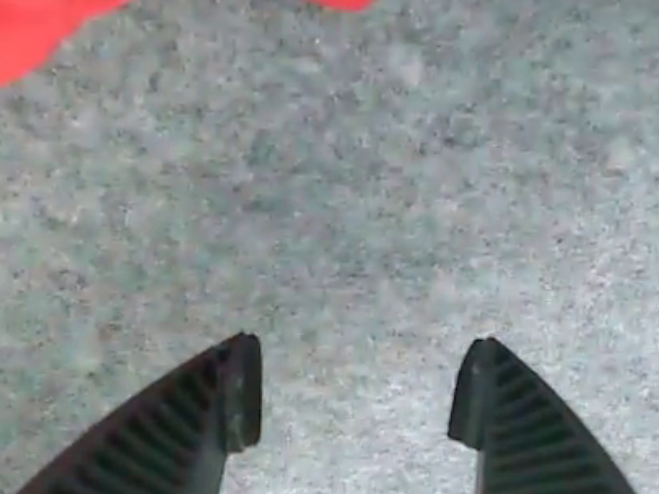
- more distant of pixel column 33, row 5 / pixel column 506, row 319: pixel column 506, row 319
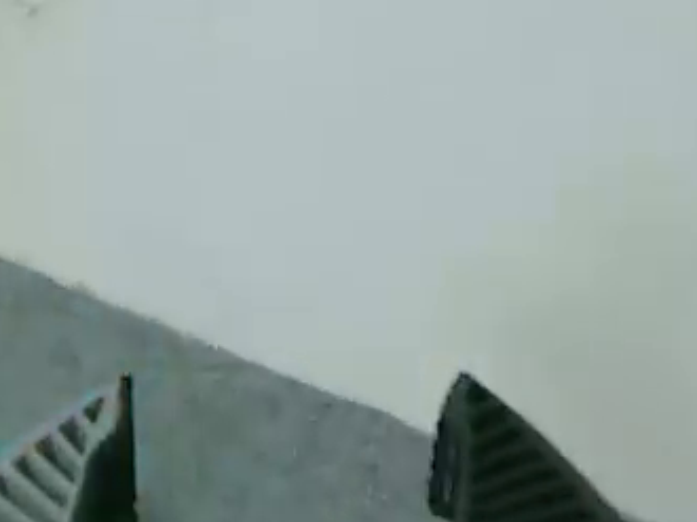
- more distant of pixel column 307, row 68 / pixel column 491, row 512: pixel column 307, row 68
